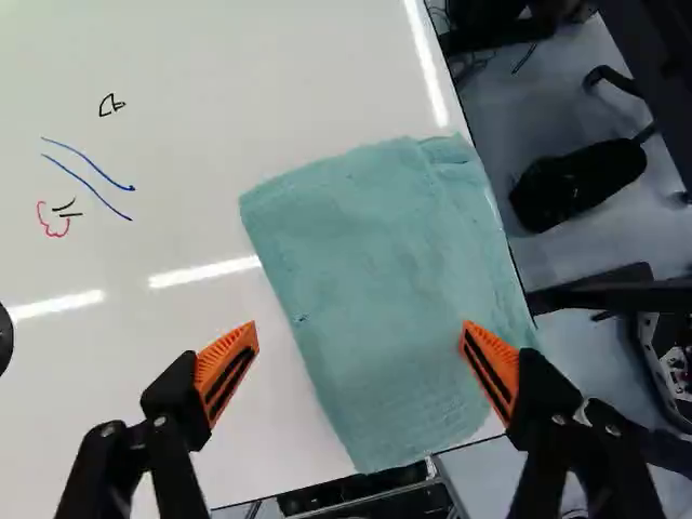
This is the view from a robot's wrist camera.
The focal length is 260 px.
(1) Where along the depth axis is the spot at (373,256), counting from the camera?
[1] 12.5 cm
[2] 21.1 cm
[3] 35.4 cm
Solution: 2
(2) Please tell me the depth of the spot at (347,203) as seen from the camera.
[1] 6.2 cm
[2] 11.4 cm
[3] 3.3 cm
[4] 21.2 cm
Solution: 4
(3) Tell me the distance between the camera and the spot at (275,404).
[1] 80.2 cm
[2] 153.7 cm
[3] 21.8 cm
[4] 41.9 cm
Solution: 3
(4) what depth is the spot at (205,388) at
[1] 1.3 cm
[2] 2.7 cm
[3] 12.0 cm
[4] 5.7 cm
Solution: 3
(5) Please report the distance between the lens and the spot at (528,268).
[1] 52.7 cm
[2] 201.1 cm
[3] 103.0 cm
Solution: 3
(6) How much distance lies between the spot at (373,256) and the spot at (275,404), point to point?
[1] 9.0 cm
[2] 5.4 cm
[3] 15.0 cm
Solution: 3
